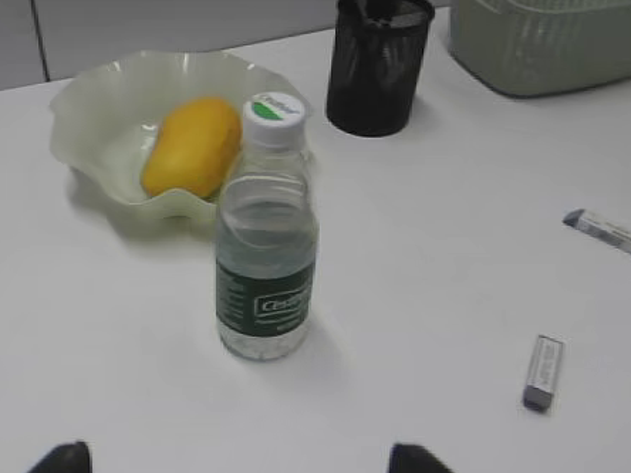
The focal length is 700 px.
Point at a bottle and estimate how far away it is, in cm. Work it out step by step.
Position in the image: (265, 247)
Endpoints: (216, 226), (317, 226)
Apparent size = 317 − 216 = 101 px
Actual size ≈ 5.5 cm
Distance = focal length × actual size ÷ apparent size = 700 × 5.5 ÷ 101 = 38.1 cm
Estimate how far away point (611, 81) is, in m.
0.69
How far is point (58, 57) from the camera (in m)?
0.68
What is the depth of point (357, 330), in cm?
46.4
